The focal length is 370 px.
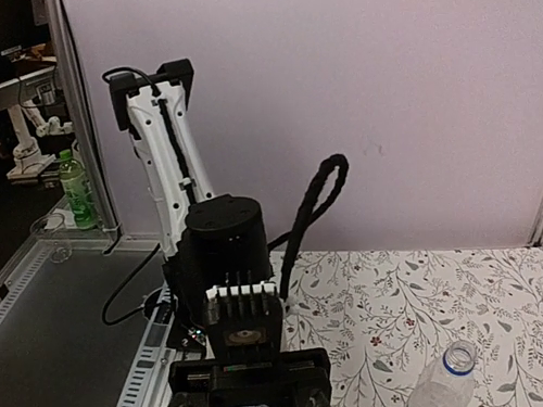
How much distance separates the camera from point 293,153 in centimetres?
71.1

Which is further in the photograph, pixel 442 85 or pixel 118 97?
pixel 442 85

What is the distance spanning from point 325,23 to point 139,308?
60.5 centimetres

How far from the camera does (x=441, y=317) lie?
582 millimetres

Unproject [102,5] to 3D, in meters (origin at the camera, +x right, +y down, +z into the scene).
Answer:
(-0.305, -0.371, 0.570)

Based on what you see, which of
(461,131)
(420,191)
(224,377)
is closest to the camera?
(224,377)

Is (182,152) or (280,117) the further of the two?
(280,117)

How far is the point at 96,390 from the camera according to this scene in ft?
1.567

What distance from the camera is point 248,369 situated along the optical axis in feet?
0.659

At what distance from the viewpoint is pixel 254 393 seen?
0.189 m

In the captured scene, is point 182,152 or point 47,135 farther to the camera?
point 47,135

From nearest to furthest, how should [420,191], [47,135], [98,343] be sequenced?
[98,343] < [420,191] < [47,135]

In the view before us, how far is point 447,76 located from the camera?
0.606 meters

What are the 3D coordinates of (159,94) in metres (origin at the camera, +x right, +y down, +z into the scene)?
(-0.116, -0.115, 0.364)

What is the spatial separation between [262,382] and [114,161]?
2.172 feet

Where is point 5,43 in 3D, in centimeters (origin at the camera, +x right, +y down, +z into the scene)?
(-57.2, -36.0, 61.2)

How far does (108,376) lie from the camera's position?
502 mm

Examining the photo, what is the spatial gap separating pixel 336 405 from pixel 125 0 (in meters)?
0.750

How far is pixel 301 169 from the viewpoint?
2.384 feet

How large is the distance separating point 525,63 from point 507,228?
1.266 feet

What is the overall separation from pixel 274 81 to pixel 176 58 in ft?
0.601

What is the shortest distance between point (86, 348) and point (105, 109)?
1.517ft

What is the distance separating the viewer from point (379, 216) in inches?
30.32
